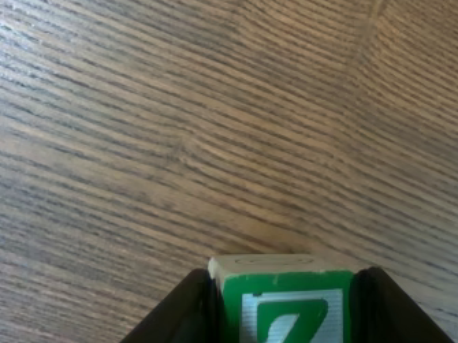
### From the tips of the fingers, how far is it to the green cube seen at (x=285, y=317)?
9 mm.

